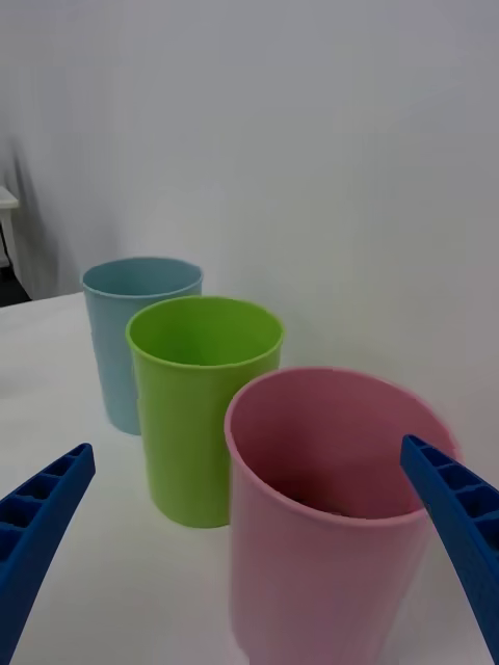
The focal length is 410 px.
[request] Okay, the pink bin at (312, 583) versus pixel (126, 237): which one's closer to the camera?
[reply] The pink bin at (312, 583).
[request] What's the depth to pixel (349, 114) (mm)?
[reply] 451 millimetres.
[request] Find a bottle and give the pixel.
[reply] Bottle not found.
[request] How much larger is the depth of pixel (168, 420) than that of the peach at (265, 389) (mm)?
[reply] Not in view.
